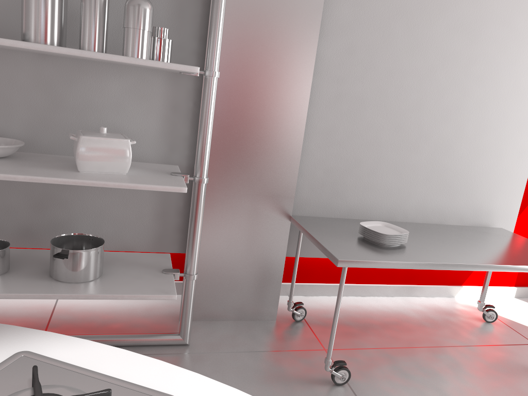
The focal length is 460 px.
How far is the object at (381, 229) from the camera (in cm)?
244.7
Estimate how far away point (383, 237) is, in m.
2.446
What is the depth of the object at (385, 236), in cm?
245.1
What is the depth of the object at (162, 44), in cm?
210.3
